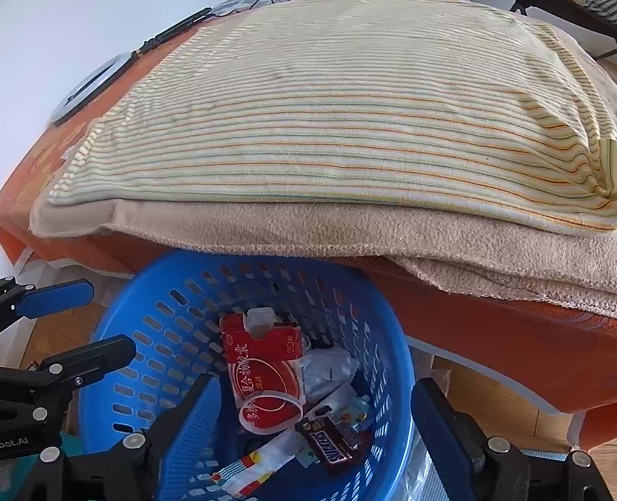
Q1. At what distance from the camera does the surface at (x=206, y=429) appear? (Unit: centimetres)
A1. ~9.2 centimetres

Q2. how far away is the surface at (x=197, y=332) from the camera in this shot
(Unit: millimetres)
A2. ~308 millimetres

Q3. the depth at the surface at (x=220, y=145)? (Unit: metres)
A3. ~0.207 metres

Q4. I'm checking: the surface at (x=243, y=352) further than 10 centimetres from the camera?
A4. yes

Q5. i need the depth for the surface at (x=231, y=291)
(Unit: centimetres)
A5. ~29.2 centimetres

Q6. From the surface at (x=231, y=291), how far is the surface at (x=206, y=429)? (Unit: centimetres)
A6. ~20.5 centimetres

